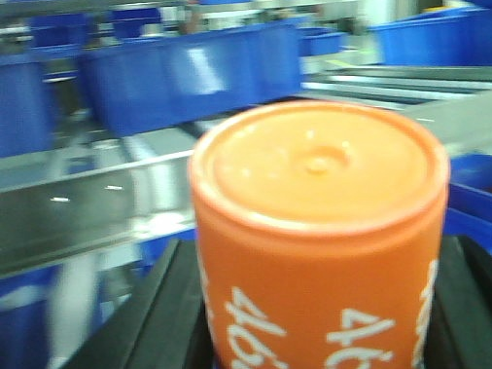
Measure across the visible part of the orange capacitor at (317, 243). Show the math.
Actual span ≈ 4.2 cm
Endpoints: (198, 243), (439, 243)
Span in the image = 439 - 198 = 241 px
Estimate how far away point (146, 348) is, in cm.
7.4
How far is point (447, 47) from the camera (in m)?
1.408
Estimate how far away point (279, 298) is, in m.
0.074
